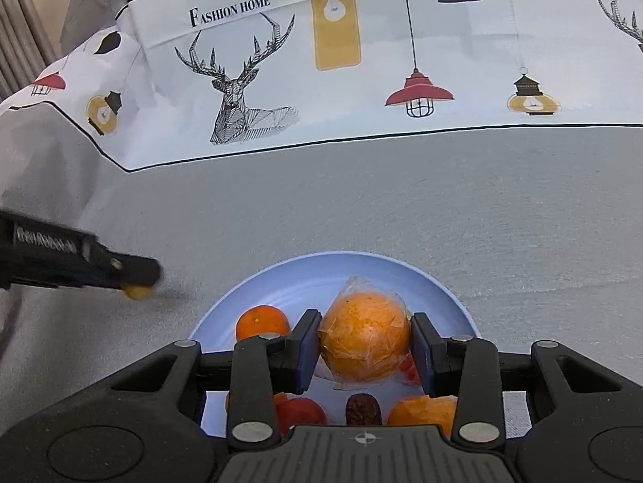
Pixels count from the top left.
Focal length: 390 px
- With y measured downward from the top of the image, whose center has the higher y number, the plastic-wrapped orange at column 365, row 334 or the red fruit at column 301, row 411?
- The red fruit.
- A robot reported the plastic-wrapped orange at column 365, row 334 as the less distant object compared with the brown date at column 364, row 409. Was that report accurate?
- Yes.
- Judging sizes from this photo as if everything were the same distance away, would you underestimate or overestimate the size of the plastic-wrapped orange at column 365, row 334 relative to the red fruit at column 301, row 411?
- Overestimate.
